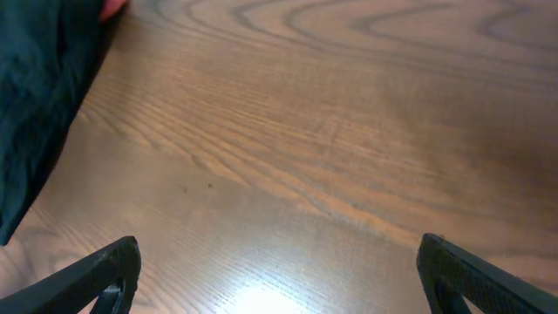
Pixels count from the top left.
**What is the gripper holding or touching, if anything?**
The gripper doesn't appear to be holding anything.

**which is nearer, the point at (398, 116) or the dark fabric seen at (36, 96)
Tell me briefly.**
The point at (398, 116) is closest.

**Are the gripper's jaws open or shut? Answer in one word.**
Open

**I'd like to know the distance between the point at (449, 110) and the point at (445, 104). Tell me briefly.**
roughly 0.8 centimeters

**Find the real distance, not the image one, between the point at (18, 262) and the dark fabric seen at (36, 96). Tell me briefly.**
I get 27.4 centimeters.

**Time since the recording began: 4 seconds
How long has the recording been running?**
4 seconds

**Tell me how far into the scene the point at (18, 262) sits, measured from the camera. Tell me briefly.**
It's roughly 45.4 centimeters from the lens.

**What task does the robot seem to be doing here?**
It may be handling cloth on a wooden table, but the exact task isn't clear.

